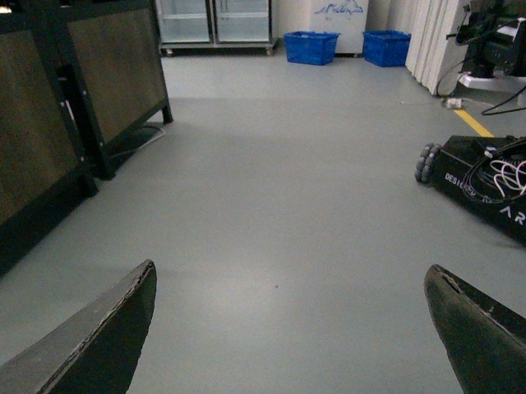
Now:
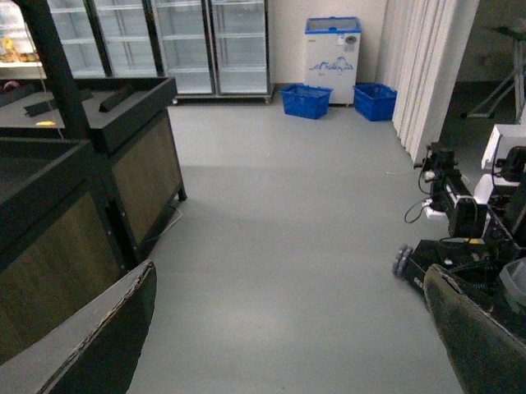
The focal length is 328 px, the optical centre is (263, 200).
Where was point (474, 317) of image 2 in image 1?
on the gripper
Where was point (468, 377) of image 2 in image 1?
on the gripper
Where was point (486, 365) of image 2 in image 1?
on the gripper
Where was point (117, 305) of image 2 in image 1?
on the gripper
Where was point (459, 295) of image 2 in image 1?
on the gripper
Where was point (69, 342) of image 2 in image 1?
on the gripper
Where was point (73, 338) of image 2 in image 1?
on the gripper
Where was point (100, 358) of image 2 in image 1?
on the gripper
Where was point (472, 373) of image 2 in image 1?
on the gripper
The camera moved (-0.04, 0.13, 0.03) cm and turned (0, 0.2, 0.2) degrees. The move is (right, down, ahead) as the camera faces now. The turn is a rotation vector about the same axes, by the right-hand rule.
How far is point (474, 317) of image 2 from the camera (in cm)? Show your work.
Same point in image 1: it moves with the camera, so can't triangulate
Depth: about 7.9 cm
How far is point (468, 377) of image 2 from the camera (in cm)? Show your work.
Same point in image 1: it moves with the camera, so can't triangulate
Depth: about 8.2 cm
